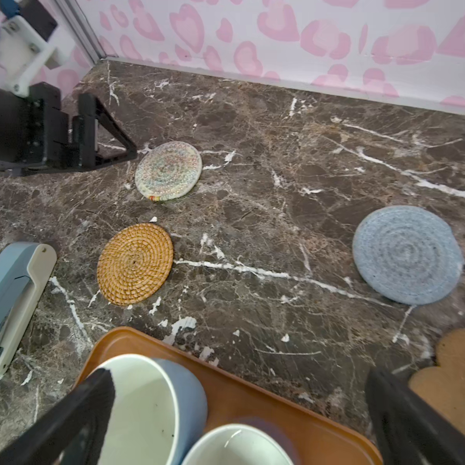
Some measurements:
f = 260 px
Query: From the wrist camera, does the orange-tan woven round coaster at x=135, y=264 show up left or right of the gripper?
Result: left
Query: From the wrist camera, does the tray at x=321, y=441 show up left or right of the gripper?
Result: right
Query: From the wrist camera, does the light blue cup show up left or right of the gripper?
Result: left
